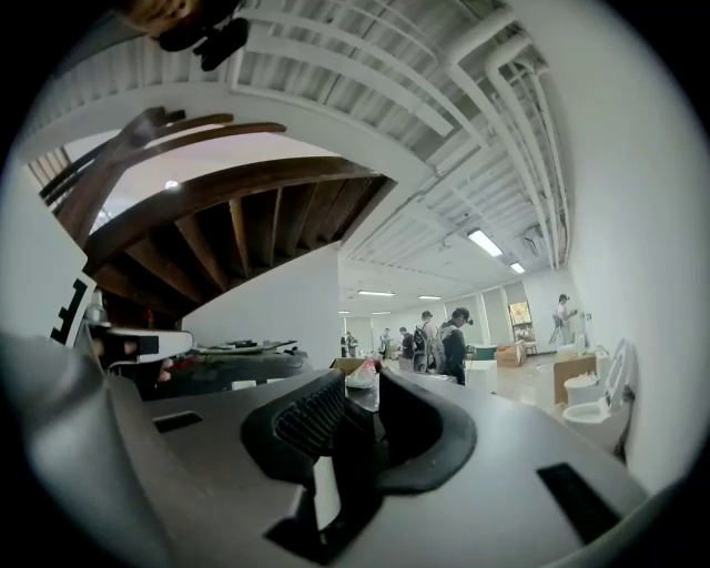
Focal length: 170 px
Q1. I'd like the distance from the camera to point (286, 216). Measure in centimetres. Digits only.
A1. 133.5

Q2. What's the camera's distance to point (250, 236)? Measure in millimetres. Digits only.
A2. 1261

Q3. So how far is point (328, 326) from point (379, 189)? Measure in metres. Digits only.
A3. 1.765

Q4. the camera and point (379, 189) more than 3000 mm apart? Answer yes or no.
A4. no

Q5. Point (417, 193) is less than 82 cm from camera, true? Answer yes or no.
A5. no

